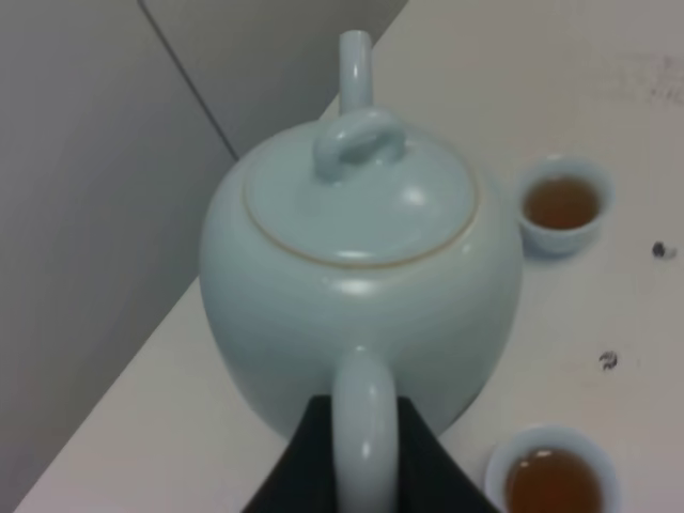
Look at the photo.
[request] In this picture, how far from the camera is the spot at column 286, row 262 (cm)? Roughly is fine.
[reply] 12 cm
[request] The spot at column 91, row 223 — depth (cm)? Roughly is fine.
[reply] 55 cm
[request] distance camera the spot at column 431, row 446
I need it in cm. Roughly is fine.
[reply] 10 cm
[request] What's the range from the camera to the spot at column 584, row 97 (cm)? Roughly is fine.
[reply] 47 cm
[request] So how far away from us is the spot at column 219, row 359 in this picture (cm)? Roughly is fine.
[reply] 42 cm
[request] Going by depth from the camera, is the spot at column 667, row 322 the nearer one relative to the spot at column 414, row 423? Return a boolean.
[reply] false
